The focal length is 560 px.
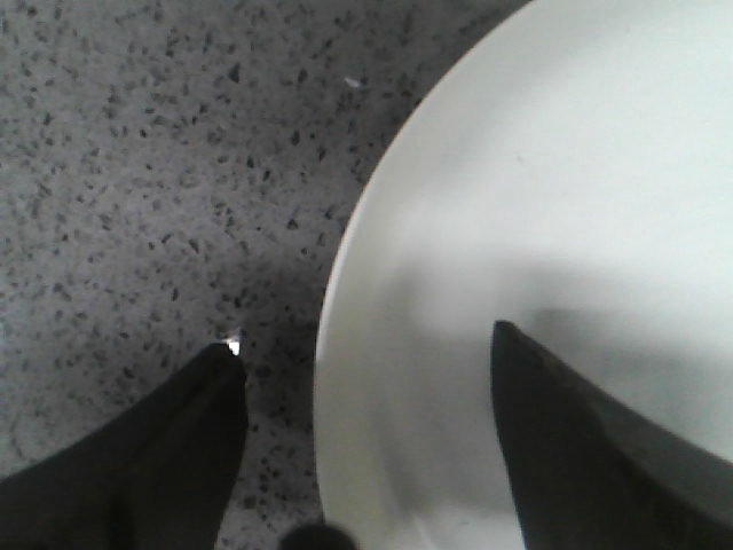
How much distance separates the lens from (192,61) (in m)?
0.13

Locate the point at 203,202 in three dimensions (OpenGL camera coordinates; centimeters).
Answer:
(-3.8, 1.1, -13.1)

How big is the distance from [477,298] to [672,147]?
0.05 m

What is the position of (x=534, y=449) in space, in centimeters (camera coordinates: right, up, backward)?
(2.9, -3.5, -9.8)

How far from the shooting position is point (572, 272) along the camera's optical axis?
4.89 inches

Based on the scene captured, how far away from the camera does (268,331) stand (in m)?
0.13

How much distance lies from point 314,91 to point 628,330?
88 mm

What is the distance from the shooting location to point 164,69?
131mm

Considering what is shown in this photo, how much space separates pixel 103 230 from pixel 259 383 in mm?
51

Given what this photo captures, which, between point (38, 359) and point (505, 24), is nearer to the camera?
point (505, 24)

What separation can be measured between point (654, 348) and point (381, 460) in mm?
64

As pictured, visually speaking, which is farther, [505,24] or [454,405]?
[454,405]

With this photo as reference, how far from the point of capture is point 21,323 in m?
0.14

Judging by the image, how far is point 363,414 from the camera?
0.12 meters

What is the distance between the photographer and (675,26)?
0.12 meters

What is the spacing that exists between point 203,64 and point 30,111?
0.04 meters

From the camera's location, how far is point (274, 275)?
0.13 meters

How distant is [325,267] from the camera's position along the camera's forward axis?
13.0 cm

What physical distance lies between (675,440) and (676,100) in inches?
3.02

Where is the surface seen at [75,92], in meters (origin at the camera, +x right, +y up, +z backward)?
(-0.069, 0.037, -0.133)
